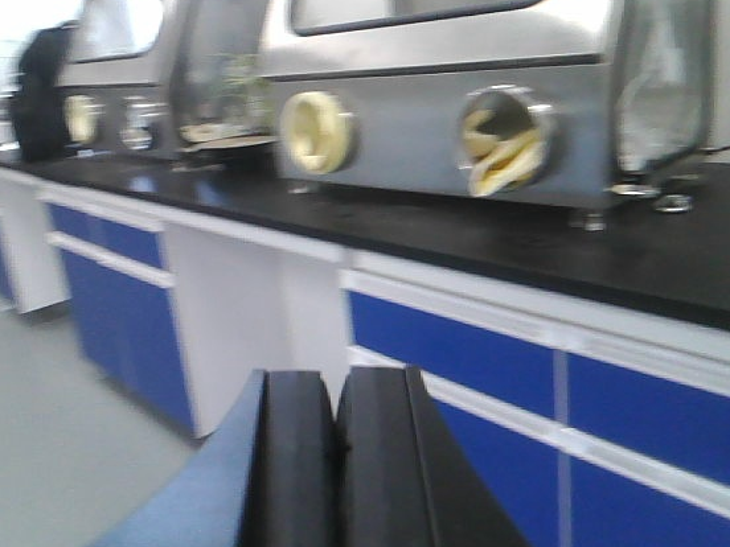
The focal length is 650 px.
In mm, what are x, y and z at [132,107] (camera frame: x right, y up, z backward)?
(-641, 459, -1760)

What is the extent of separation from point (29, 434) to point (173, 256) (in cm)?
84.8

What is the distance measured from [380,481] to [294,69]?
117.6 cm

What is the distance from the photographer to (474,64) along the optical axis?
3.064 feet

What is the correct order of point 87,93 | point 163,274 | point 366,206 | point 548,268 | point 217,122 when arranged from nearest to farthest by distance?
point 548,268 → point 366,206 → point 163,274 → point 217,122 → point 87,93

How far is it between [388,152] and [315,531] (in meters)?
1.061

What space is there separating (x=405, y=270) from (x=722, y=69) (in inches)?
29.68

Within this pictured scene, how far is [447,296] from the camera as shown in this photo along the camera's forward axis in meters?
0.918

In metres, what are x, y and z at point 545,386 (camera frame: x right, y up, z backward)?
(0.230, -0.144, -0.853)

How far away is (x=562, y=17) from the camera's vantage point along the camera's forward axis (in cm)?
84.3

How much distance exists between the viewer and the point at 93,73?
1874 mm

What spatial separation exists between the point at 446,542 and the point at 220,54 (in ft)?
5.876

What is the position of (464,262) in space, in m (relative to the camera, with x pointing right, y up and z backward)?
(0.131, 0.015, -0.864)

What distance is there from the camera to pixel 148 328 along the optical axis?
5.832ft

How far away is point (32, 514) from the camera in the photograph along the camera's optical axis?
159.0cm

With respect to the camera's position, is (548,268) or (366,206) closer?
(548,268)

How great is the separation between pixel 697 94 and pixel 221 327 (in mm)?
1181

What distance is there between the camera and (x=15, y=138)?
210.9cm

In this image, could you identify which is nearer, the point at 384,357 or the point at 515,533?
the point at 515,533

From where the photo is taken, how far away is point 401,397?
111mm

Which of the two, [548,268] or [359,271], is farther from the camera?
[359,271]

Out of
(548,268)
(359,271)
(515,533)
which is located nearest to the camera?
(515,533)

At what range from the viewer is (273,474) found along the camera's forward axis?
3.75 inches
